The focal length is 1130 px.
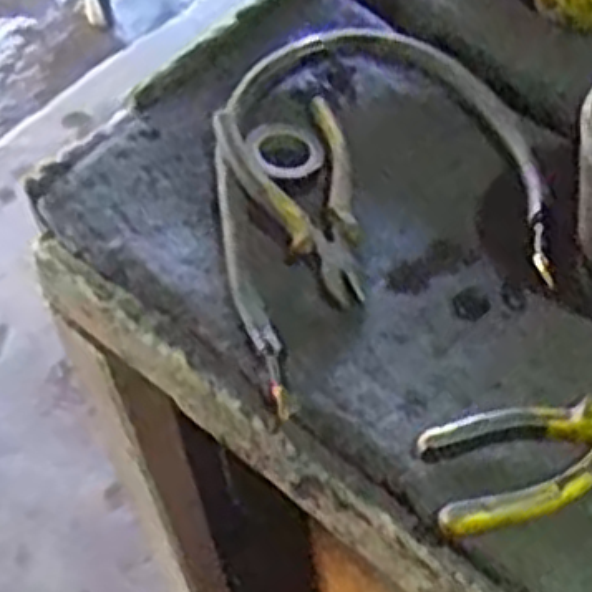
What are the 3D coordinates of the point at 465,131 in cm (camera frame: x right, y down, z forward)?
(11.0, -10.6, 74.1)

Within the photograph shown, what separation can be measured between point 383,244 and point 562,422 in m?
0.175

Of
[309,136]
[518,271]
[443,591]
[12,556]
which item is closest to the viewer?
[443,591]

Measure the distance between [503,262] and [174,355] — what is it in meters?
0.210

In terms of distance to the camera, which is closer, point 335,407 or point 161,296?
point 335,407

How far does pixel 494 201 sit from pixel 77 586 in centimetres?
87.5

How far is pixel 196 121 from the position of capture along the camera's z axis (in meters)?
0.779

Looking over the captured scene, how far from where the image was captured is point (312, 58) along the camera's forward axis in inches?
30.70

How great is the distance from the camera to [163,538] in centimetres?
102.9

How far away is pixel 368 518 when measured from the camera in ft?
2.070

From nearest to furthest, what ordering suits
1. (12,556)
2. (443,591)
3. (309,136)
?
(443,591) → (309,136) → (12,556)

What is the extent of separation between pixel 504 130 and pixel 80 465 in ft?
2.963

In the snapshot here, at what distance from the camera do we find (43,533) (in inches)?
55.74

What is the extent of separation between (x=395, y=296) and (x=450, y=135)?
12.6cm

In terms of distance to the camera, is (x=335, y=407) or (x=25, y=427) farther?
(x=25, y=427)

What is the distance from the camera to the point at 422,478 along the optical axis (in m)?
0.611

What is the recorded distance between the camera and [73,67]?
210.5 centimetres

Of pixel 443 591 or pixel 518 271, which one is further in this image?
pixel 518 271

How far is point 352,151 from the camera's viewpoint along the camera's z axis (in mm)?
745

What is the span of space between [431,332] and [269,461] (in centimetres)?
12.5

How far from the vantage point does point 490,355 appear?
661mm

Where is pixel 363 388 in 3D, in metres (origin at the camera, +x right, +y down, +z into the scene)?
(0.039, 0.053, 0.641)

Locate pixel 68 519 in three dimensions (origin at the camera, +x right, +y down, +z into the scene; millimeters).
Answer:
(-285, 282, 1427)
